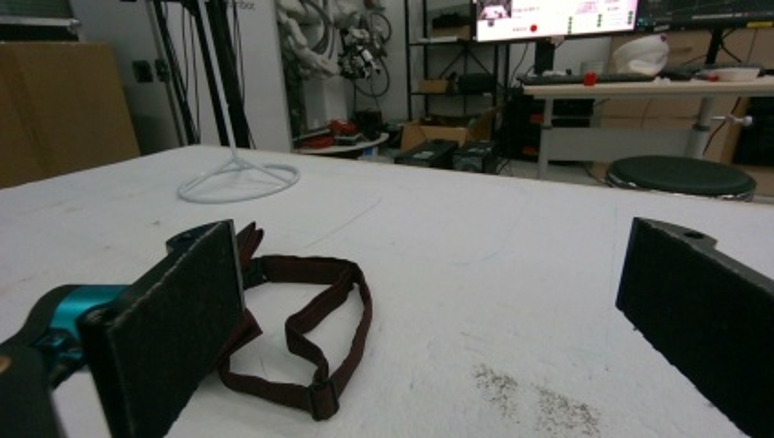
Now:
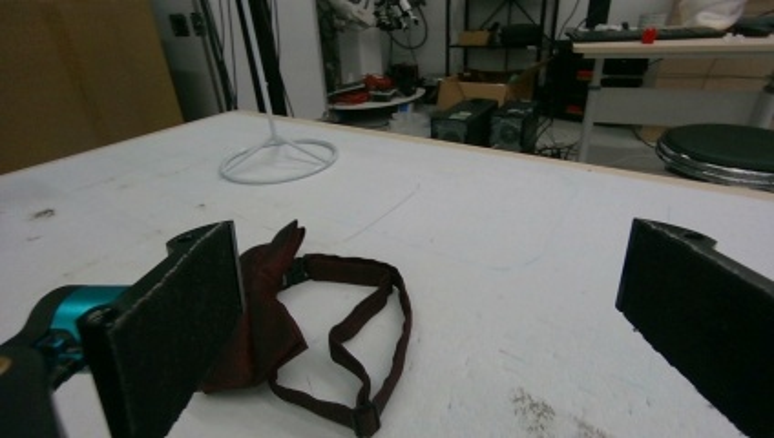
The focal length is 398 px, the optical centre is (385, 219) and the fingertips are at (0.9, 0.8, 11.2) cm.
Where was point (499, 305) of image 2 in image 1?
[459, 295]
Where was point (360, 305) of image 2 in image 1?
[319, 296]
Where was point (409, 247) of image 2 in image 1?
[370, 250]
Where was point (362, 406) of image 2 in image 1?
[319, 382]
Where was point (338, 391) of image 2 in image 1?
[294, 377]
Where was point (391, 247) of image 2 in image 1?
[352, 250]
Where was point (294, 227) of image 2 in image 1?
[252, 228]
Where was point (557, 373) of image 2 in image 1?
[518, 349]
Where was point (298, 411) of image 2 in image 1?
[250, 400]
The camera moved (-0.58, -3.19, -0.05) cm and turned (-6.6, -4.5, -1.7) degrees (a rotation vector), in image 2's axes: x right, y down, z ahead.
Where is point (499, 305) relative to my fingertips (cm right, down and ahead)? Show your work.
Same point in image 1: (459, 295)
Lens distortion: small
Without the rotation = (459, 295) rotated by (6.6, 4.5, 1.7) degrees = (489, 252)
Shift in y = 252 - 305 = -53 px
Pixels from centre = 252 - 219 = 33 px
Depth = (focal length * move down - pixels from centre * move ahead) / shift = (398 * (-3.19) - 33 * (-0.05)) / (-53) = (-1269.62 - (-1.65)) / (-53) = -1267.97 / (-53) = 23.9 cm
Right of the camera = (x - centre x) * depth / focal length = (499 - 385) * 23.9 / 398 = 6.8 cm
Down from the camera = (y - centre y) * depth / focal length = (305 - 219) * 23.9 / 398 = 5.2 cm
From the fingertips = (right, down, depth) - fingertips = (6.8, 5.2, 23.9) - (0.9, 0.8, 11.2) = (5.9, 4.4, 12.7) cm
Between the fingers? no
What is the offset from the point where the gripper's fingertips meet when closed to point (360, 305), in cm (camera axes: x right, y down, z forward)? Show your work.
Same point in image 1: (319, 296)
Lens distortion: small
Without the rotation = (319, 296) rotated by (6.6, 4.5, 1.7) degrees = (350, 247)
Shift in y = 247 - 305 = -58 px
Pixels from centre = 247 - 219 = 28 px
Depth = (focal length * move down - pixels from centre * move ahead) / shift = (398 * (-3.19) - 28 * (-0.05)) / (-58) = (-1269.62 - (-1.4)) / (-58) = -1268.22 / (-58) = 21.9 cm
Right of the camera = (x - centre x) * depth / focal length = (360 - 385) * 21.9 / 398 = -1.4 cm
Down from the camera = (y - centre y) * depth / focal length = (305 - 219) * 21.9 / 398 = 4.7 cm
From the fingertips = (right, down, depth) - fingertips = (-1.4, 4.7, 21.9) - (0.9, 0.8, 11.2) = (-2.3, 3.9, 10.7) cm
Between the fingers? no
